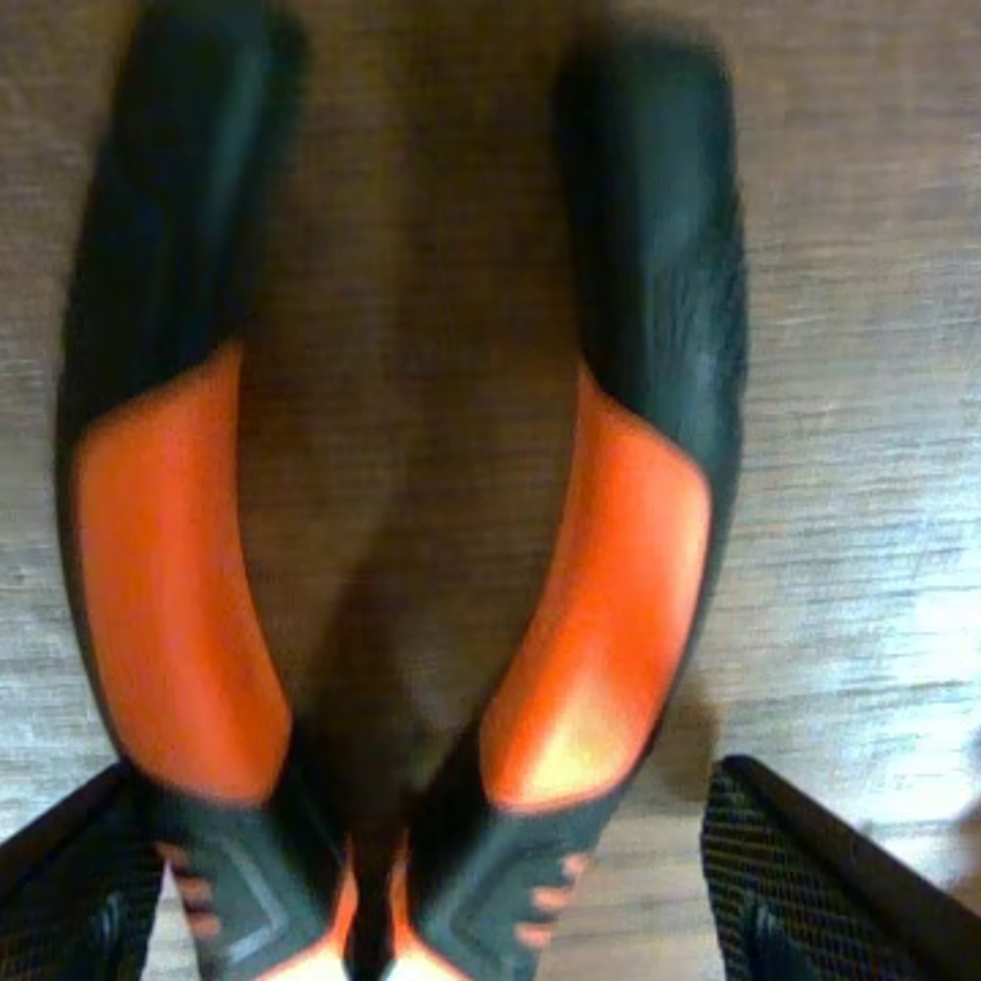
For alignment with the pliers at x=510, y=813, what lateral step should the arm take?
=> Right: 0.3 in
